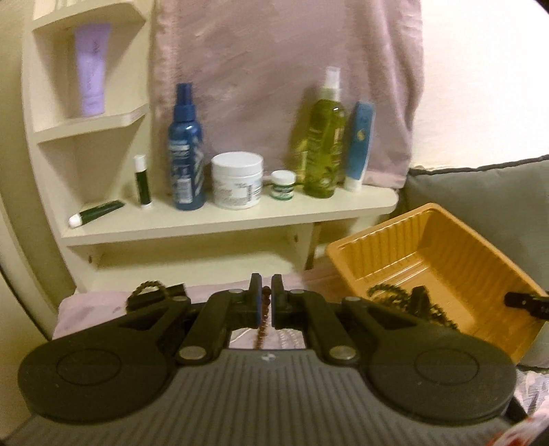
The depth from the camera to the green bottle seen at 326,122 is 30.1 cm.
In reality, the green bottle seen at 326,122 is 4.6 cm wide.
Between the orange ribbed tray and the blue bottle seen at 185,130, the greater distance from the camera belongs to the orange ribbed tray.
